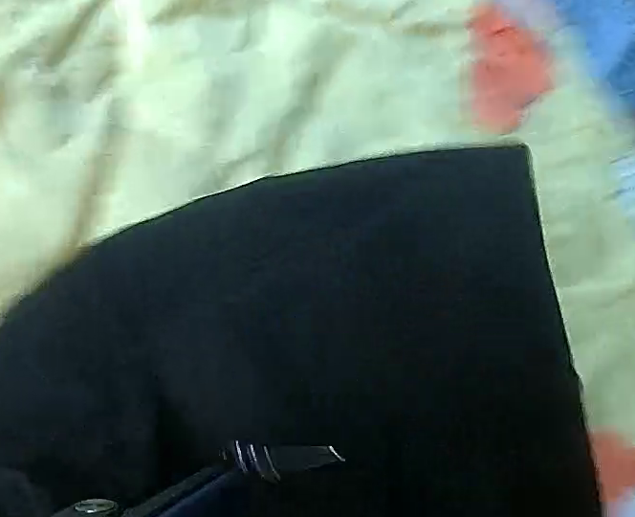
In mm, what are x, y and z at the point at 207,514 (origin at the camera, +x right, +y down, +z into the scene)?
(-21, 45, 121)

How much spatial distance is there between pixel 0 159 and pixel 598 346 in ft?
1.04

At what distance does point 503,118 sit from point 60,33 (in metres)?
0.29

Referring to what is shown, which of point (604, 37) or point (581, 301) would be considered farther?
point (604, 37)

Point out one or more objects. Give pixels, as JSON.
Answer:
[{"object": "black fabric pants", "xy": [323, 349]}]

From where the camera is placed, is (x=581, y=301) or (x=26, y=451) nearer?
(x=26, y=451)

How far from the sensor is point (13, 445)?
0.524ft

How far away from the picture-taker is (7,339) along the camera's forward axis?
17.8 centimetres

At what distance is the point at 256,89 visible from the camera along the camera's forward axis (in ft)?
0.98

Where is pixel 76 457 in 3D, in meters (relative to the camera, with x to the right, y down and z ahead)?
(-0.061, 0.046, 0.163)

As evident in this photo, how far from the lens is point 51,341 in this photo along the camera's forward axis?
0.18 meters

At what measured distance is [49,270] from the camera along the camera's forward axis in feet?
0.67

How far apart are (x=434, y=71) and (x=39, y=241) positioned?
0.891 feet

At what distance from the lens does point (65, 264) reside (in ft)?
0.67

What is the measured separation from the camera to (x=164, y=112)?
0.26 meters

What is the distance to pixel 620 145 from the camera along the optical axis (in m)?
0.55

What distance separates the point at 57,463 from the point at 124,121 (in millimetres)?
131

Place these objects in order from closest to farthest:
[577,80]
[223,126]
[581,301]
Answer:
[223,126] → [581,301] → [577,80]
